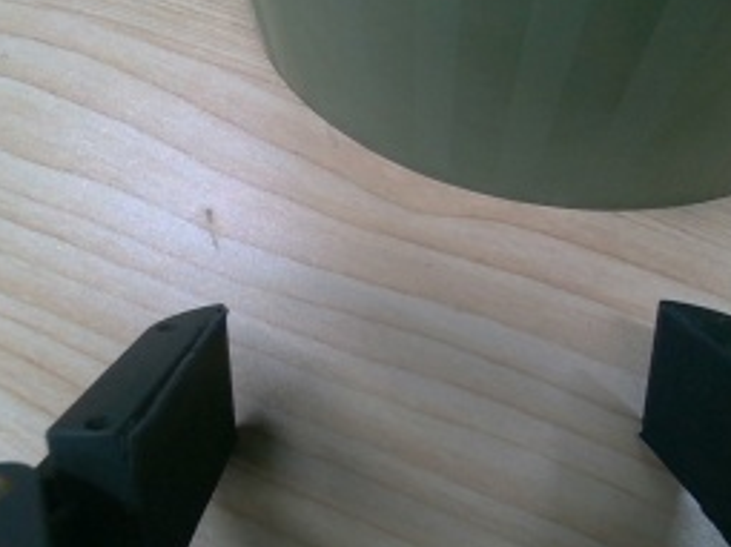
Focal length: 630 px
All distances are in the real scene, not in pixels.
Prompt: Can you estimate how far the point at [342, 519] is from the point at [156, 250]?
Response: approximately 6.5 cm

Prompt: What depth does the camera see the point at [574, 345] at?
Response: approximately 11.2 cm

Prompt: Looking at this photo, what's the depth of the point at [156, 250]?
Response: approximately 12.6 cm

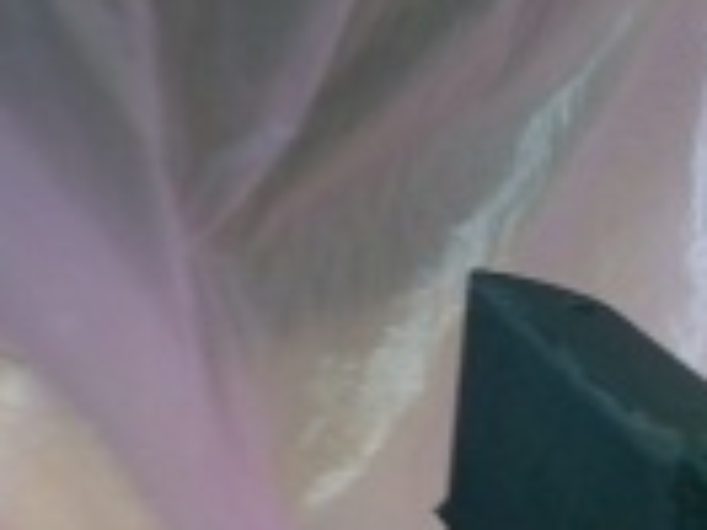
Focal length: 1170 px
Prompt: Can you estimate how far the point at [516, 334] is from the point at [554, 511]?
Response: approximately 1.4 cm

Prompt: What depth does the camera see the point at [554, 511] at?
Response: approximately 8.8 cm

Prompt: Looking at this photo, what's the depth of the point at [307, 521]?
Response: approximately 16.4 cm

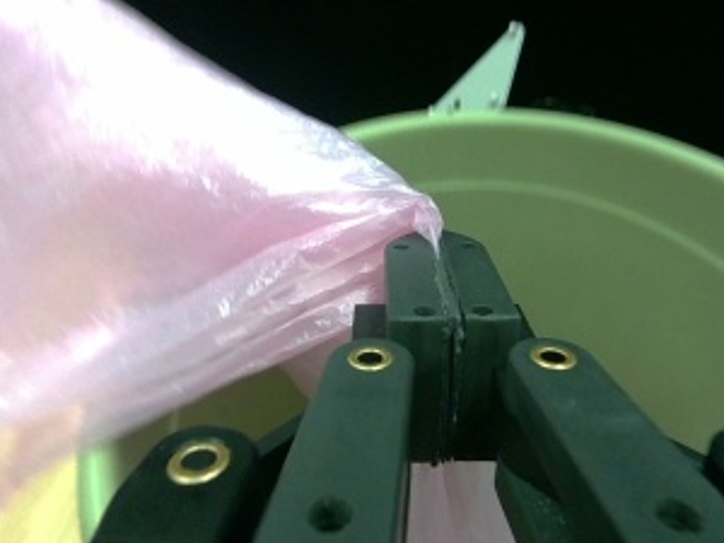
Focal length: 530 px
Prompt: Can you estimate how far the point at [599, 160] is from the point at [384, 150]?
Response: approximately 8.4 cm

Prompt: What depth does the camera see the point at [597, 305] at?
Response: approximately 22.4 cm

Prompt: Looking at this photo, what's the depth of the point at [476, 213]?
Response: approximately 22.8 cm

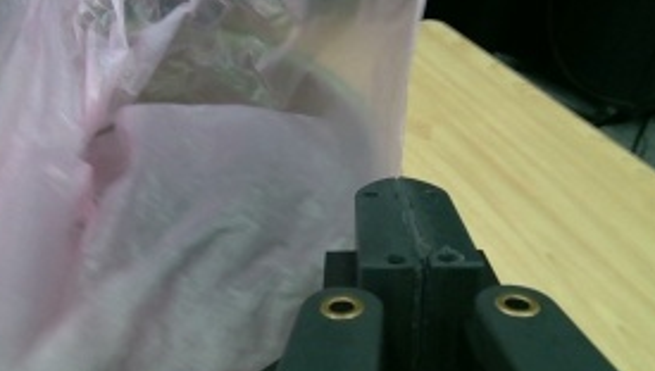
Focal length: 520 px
Prompt: Can you estimate how far the point at [334, 341] is from the point at [501, 215]?
Response: approximately 41.3 cm

Prompt: What depth does the camera see the point at [334, 341] at?
Response: approximately 6.3 cm

Prompt: Looking at this photo, what's the depth of the point at [589, 234]?
Response: approximately 43.2 cm

